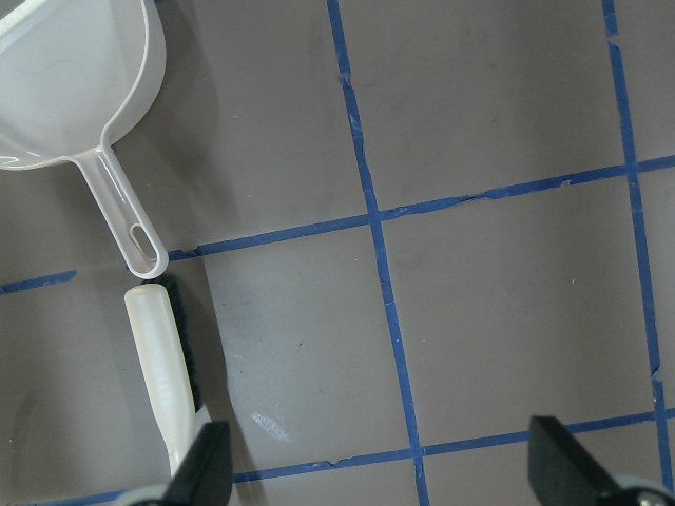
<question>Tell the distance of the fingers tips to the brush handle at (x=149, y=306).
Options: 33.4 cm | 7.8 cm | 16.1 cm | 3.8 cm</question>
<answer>33.4 cm</answer>
